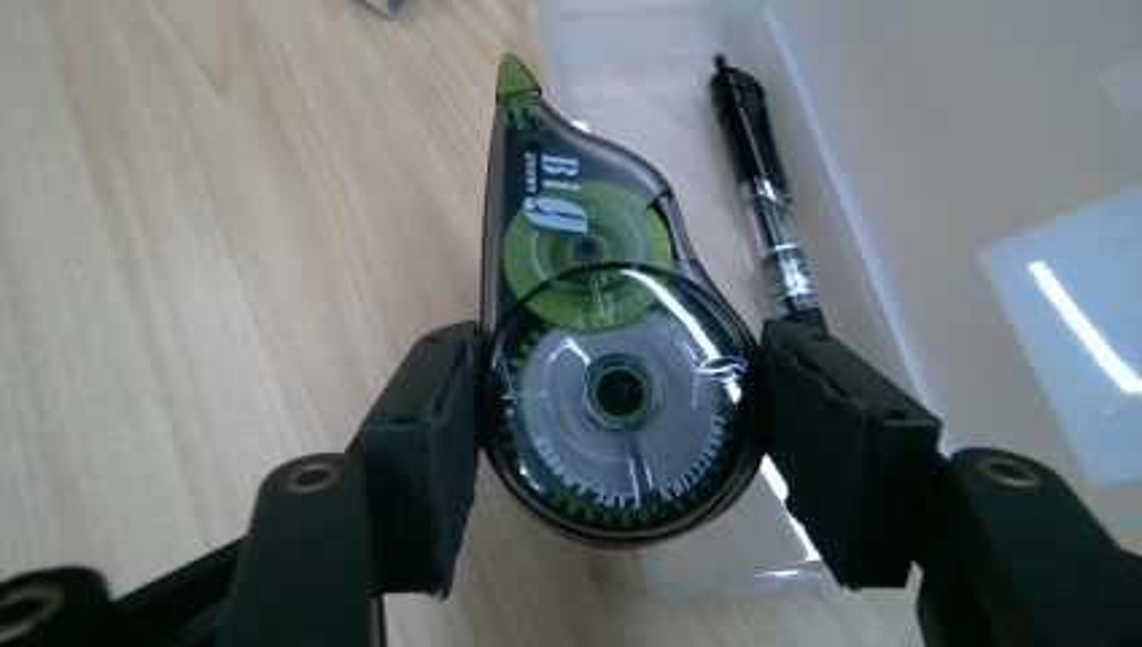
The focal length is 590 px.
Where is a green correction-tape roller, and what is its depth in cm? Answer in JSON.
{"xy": [623, 443], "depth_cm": 8.2}
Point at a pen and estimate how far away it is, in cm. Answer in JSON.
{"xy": [739, 95], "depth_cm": 18.3}
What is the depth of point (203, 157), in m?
0.173
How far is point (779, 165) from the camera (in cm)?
17.6
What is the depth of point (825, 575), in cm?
14.1
